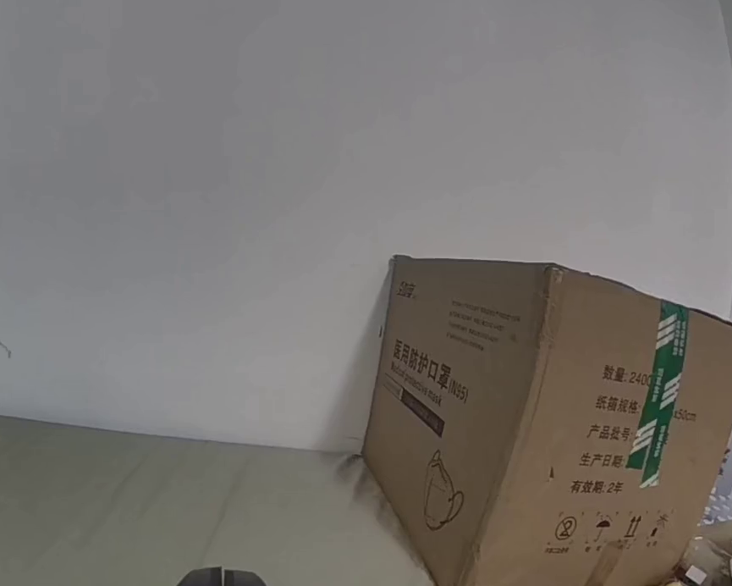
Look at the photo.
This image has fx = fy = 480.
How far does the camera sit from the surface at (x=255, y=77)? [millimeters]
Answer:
1064
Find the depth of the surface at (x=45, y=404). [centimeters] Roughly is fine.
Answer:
96
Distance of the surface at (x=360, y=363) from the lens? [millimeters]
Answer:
1189
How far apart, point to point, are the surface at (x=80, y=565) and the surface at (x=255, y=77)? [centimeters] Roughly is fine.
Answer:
106
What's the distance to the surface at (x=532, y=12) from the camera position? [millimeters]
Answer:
1270
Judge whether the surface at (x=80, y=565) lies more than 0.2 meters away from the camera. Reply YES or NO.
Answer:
YES
